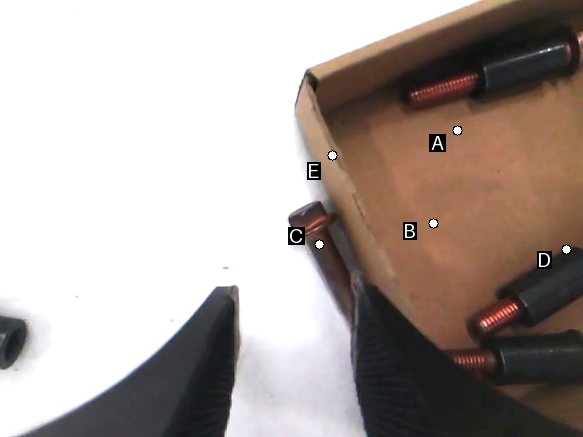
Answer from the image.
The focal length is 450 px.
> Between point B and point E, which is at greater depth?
point B
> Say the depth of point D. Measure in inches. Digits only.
7.5
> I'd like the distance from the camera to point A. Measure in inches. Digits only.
7.5
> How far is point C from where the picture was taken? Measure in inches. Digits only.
6.7
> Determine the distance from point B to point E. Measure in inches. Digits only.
2.9
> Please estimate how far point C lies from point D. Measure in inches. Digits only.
4.2
